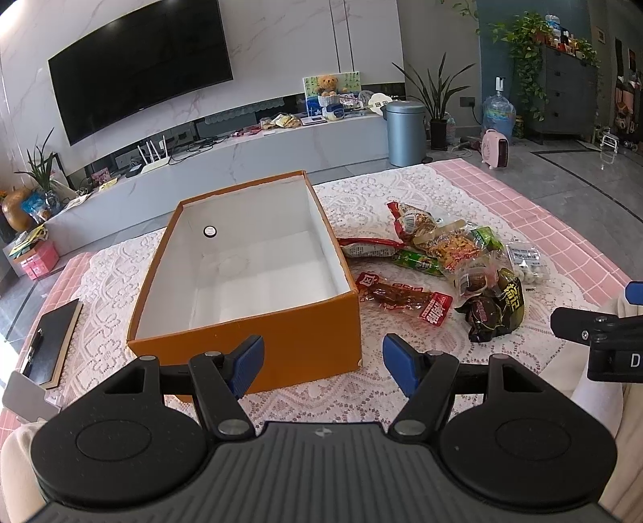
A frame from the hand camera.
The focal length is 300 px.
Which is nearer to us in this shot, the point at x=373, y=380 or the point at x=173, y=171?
The point at x=373, y=380.
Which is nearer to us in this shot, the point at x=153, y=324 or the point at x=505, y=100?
The point at x=153, y=324.
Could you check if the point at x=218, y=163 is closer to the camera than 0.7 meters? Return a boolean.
False
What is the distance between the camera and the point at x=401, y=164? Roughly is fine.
Roughly 1.8 meters.
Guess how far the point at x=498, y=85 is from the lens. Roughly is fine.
Roughly 1.8 meters.
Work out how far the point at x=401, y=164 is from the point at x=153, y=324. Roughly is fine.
Roughly 1.8 meters.
